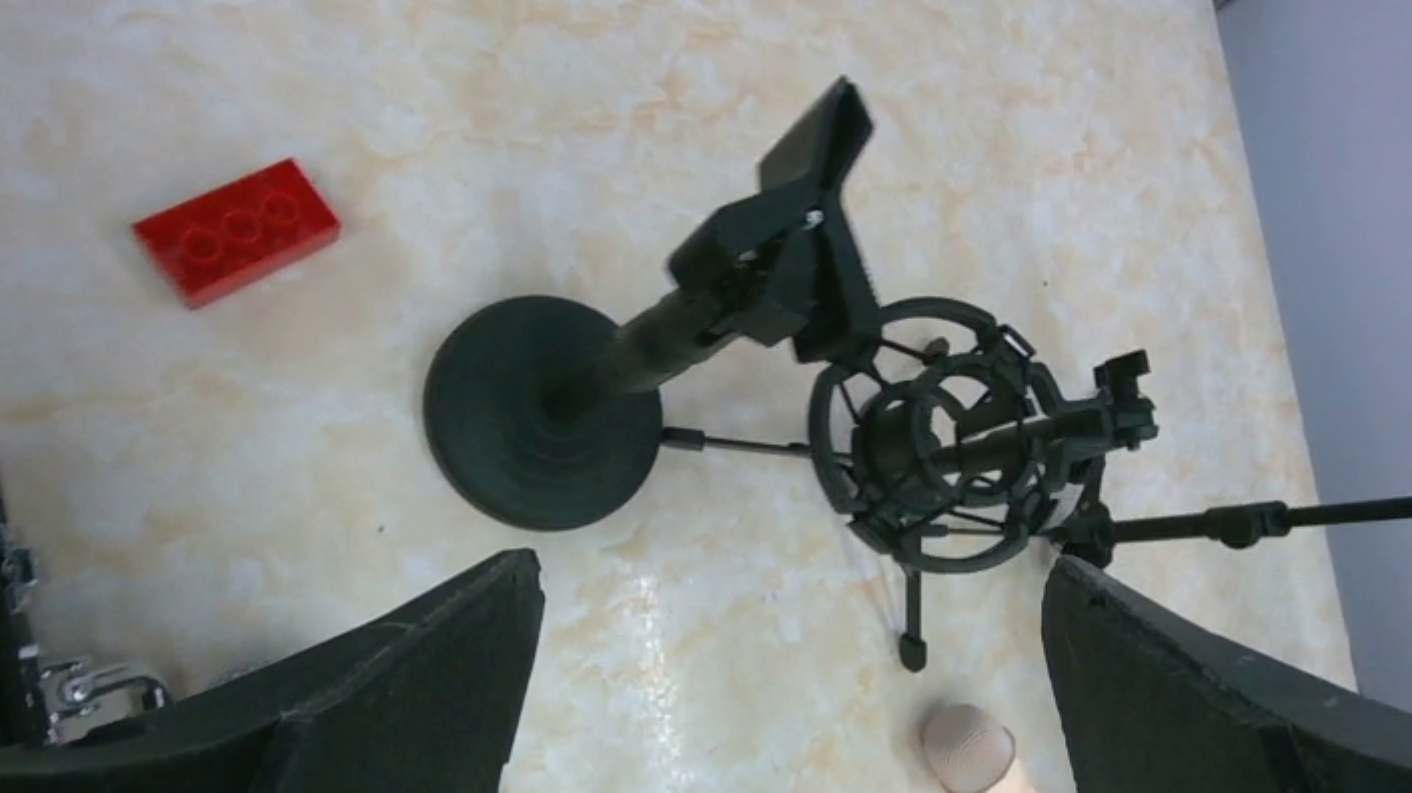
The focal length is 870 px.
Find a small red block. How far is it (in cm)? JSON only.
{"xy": [241, 231], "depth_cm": 33.3}
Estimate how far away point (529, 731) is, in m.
0.385
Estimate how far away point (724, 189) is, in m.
0.478
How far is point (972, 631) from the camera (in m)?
0.529
